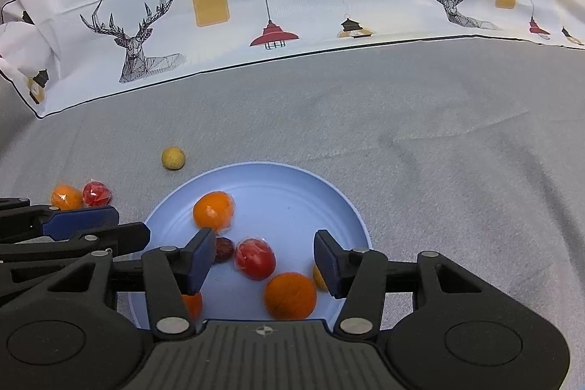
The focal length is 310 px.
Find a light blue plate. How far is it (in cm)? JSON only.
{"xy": [283, 203], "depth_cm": 28.6}
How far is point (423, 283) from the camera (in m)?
0.07
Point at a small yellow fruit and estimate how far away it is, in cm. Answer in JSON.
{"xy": [172, 156], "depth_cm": 33.9}
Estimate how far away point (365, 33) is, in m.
0.47
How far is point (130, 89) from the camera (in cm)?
47.5
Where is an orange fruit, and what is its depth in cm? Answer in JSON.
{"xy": [290, 295], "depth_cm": 20.2}
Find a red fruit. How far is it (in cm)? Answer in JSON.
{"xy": [255, 257], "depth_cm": 23.3}
